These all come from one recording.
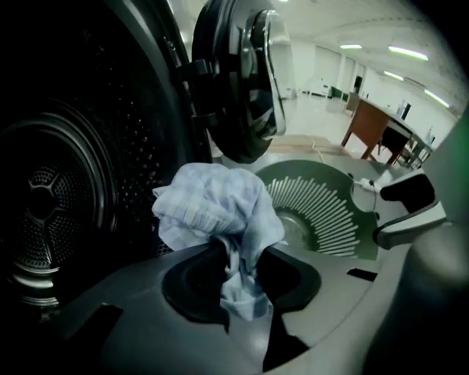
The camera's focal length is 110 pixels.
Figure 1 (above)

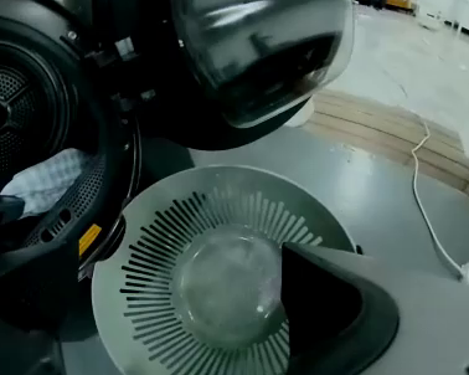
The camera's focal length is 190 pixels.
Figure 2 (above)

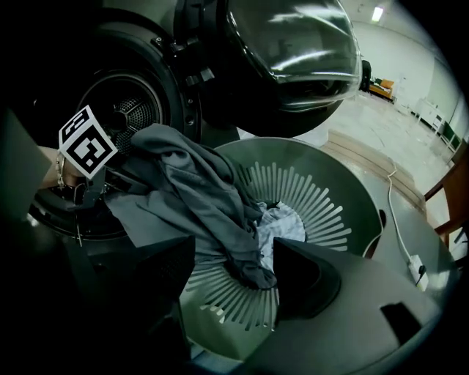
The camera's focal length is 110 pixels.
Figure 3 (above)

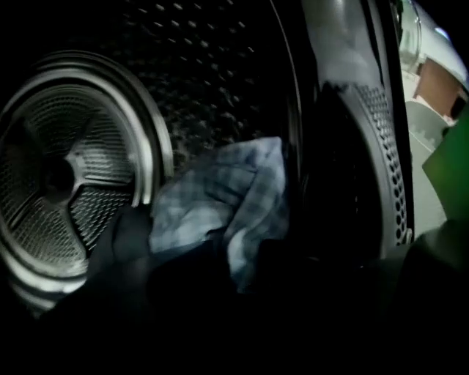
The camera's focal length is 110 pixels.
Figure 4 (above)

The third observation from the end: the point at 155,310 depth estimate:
33.2 centimetres.
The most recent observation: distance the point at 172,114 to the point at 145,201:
24.7 centimetres.
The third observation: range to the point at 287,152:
19.1 centimetres.
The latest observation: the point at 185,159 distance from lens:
28.9 centimetres.
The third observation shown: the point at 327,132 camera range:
59.1 centimetres.
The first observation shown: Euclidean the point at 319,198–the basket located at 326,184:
6.5 centimetres.
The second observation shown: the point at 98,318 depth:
18.8 centimetres.
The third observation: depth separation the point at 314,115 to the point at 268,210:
13.9 centimetres.
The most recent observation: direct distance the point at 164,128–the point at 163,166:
10.8 centimetres.
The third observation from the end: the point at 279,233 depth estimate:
40.3 centimetres.
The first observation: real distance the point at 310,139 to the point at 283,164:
121.0 centimetres.
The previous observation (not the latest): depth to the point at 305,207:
25.5 centimetres.
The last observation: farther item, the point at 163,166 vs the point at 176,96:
The point at 163,166.
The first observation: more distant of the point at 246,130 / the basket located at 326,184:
The basket located at 326,184.
